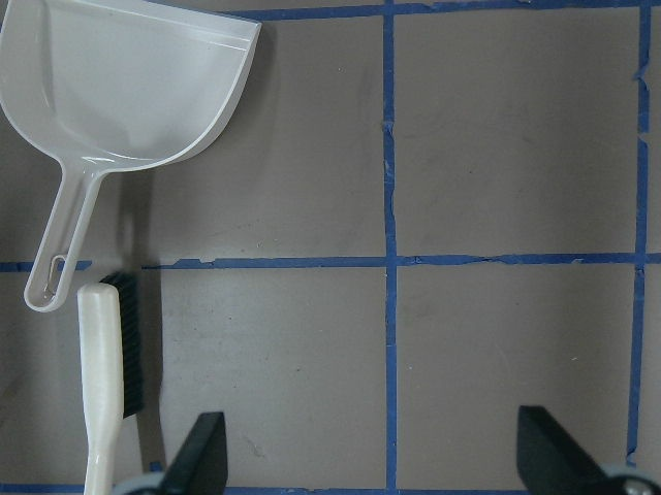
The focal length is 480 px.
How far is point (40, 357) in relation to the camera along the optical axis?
49.9 centimetres

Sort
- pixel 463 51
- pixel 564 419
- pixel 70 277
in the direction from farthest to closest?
pixel 564 419, pixel 463 51, pixel 70 277

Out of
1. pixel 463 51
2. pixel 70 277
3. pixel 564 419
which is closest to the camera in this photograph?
pixel 70 277

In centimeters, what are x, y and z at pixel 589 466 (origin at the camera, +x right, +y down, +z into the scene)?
(6.0, 5.1, 11.1)

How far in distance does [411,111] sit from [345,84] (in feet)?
0.223

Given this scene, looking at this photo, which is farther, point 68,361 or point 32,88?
point 68,361

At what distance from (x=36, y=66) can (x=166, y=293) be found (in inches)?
9.98

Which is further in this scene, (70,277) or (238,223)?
(238,223)

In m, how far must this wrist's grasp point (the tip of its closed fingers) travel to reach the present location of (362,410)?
0.343

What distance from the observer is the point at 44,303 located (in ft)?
1.316

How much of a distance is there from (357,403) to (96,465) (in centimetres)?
24.8

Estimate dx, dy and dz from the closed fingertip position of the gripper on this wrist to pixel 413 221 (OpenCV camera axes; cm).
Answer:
(6.6, -8.3, 30.4)

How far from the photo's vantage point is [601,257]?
1.502 ft

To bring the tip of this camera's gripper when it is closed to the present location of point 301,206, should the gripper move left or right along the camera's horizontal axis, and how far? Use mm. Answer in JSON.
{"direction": "left", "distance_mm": 43}

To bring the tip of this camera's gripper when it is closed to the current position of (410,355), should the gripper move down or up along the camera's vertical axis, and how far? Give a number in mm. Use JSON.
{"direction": "down", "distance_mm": 49}

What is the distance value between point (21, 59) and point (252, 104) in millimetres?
216

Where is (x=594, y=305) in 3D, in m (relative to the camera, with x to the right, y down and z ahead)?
(0.252, 0.056, 0.463)

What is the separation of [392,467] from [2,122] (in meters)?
0.527

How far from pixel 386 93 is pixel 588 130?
191 mm

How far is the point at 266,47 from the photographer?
45.7 centimetres

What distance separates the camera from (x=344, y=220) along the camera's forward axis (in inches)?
18.41

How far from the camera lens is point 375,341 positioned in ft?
1.567

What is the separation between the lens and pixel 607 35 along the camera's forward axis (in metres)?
0.438

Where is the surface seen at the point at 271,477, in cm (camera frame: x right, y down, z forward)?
(-6.4, 23.9, 49.7)

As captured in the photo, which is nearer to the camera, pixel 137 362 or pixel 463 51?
pixel 463 51

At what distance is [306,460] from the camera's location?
493 millimetres

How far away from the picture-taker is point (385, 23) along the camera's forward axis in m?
0.448
